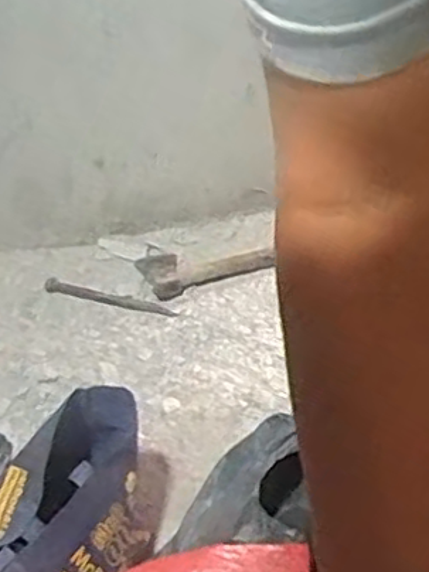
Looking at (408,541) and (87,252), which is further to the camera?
(87,252)

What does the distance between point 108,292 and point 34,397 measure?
24.0 centimetres

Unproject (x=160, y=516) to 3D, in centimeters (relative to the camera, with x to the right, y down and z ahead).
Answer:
(-6.9, 29.9, 105.0)

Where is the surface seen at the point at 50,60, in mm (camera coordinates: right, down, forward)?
(-220, -304, 1129)

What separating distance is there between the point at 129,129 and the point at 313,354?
979mm

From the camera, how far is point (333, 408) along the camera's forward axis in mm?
343

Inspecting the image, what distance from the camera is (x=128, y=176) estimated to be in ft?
4.365

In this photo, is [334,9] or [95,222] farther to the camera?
[95,222]

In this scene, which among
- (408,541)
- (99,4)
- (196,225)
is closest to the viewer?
(408,541)

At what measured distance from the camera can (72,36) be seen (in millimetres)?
1121

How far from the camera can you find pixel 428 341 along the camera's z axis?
1.156 ft

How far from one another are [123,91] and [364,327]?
0.950 m

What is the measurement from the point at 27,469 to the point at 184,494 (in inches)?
10.61

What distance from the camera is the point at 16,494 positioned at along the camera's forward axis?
87.2 centimetres

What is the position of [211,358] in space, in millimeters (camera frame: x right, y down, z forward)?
(-3, 112, 1243)

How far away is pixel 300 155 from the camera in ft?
1.055

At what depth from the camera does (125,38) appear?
1.171 m

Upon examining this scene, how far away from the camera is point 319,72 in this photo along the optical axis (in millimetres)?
290

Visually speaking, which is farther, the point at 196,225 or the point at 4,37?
the point at 196,225

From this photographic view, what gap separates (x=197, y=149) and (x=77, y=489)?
2.322 ft

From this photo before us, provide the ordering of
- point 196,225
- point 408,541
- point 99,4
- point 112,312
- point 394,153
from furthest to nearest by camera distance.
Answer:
1. point 196,225
2. point 112,312
3. point 99,4
4. point 408,541
5. point 394,153

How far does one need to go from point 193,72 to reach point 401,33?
1.022m

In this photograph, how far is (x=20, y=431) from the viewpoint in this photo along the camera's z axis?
3.748 ft
